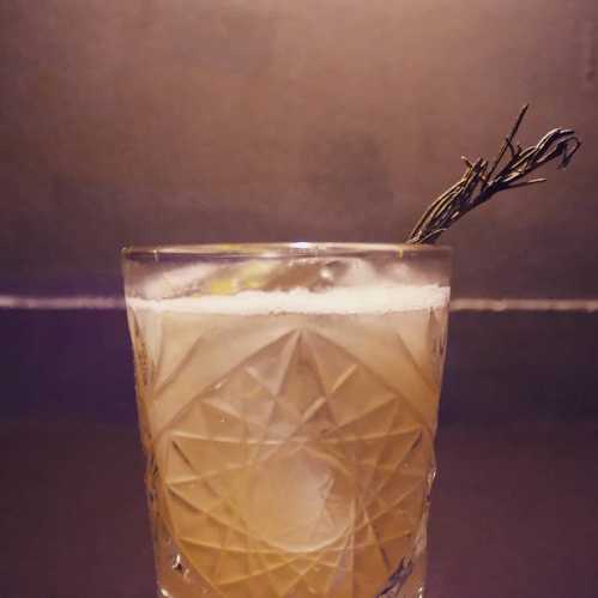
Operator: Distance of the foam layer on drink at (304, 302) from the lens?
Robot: approx. 26.6 centimetres
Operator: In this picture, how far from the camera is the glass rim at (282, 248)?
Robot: approx. 26.2 centimetres
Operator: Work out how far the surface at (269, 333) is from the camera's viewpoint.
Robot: approx. 26.8 centimetres
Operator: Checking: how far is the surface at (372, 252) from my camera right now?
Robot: approx. 26.6 centimetres
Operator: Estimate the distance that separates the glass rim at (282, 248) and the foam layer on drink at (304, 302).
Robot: approx. 1.5 centimetres
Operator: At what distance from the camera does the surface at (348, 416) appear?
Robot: approx. 27.1 centimetres
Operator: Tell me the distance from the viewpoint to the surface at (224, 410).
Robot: approx. 27.3 centimetres
